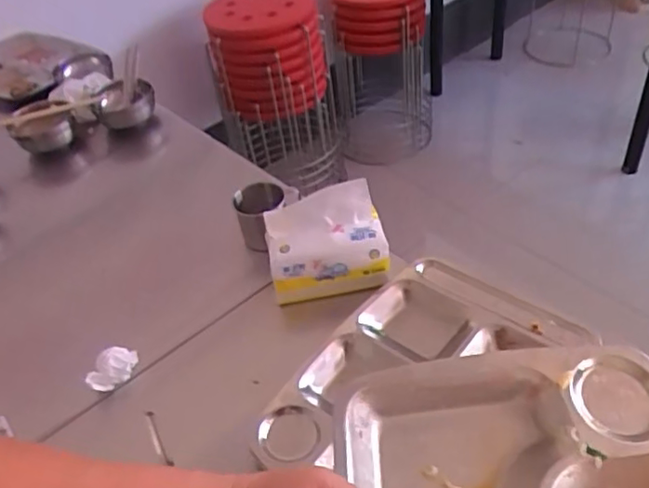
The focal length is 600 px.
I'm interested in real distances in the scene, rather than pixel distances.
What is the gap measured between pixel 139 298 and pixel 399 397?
0.943 meters

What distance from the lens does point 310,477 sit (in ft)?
1.190

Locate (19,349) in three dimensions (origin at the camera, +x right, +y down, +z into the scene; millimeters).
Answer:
(-624, 216, 1224)

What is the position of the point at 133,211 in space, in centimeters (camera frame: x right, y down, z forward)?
(-39.7, -6.7, 124.1)

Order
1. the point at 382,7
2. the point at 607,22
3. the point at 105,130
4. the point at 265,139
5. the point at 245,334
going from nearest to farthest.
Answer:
the point at 245,334 → the point at 105,130 → the point at 382,7 → the point at 265,139 → the point at 607,22

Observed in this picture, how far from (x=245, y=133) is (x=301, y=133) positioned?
22.2cm

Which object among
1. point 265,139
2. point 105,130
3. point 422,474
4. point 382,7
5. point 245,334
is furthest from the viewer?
point 265,139

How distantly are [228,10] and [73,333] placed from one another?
0.980m

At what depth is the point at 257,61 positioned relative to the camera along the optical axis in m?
1.671

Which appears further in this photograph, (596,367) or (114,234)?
(114,234)

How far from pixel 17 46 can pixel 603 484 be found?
5.224 ft

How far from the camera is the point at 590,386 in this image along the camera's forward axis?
0.434 m

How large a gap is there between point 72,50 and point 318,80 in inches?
28.00

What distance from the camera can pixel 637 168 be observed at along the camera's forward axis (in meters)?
2.106

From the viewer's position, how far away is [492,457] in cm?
41.2

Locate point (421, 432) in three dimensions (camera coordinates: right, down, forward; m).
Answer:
(0.069, 0.134, 0.425)

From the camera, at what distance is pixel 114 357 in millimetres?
698

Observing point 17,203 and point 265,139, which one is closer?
point 17,203

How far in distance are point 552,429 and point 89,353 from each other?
3.550 ft

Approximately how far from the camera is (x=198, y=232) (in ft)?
4.023

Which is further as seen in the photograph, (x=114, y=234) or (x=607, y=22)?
(x=607, y=22)

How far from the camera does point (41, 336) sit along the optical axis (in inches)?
48.89

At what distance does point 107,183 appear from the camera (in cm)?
123.2
